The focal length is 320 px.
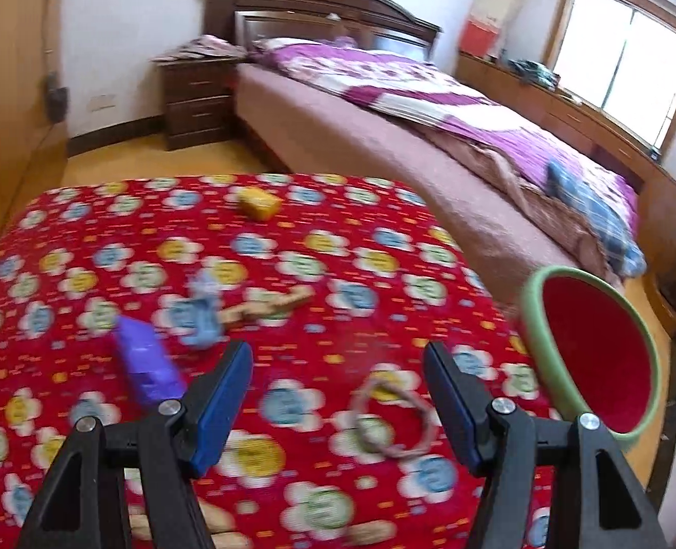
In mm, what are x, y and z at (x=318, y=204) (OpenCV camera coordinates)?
(-22, -81, 360)

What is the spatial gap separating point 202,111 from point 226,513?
1.81 meters

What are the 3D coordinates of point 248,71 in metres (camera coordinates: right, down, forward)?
(-0.472, -1.047, 1.345)

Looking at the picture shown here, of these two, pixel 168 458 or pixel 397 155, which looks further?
pixel 397 155

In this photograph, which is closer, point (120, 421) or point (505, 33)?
point (120, 421)

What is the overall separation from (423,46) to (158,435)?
312.5cm

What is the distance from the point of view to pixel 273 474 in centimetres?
15.8

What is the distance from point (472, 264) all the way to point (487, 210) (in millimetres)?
136

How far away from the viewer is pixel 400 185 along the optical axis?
1.435 feet

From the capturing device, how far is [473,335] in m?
0.26

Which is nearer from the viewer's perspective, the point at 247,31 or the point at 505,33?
the point at 247,31

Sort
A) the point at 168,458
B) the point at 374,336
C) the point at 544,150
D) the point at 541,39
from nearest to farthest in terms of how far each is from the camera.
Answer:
the point at 168,458
the point at 374,336
the point at 544,150
the point at 541,39

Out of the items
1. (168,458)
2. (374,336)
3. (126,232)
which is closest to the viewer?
(168,458)

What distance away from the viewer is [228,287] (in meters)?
0.26

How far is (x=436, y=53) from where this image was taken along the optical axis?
244.9 centimetres

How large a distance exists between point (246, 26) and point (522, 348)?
2.05 meters

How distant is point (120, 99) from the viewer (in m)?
1.34

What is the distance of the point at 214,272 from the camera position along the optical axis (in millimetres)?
262

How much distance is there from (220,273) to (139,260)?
0.08 meters

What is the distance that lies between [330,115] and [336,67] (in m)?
0.71

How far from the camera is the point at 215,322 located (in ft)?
0.72

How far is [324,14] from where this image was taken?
1.63m

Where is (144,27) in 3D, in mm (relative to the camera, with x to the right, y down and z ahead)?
(-1120, -1394, 1112)
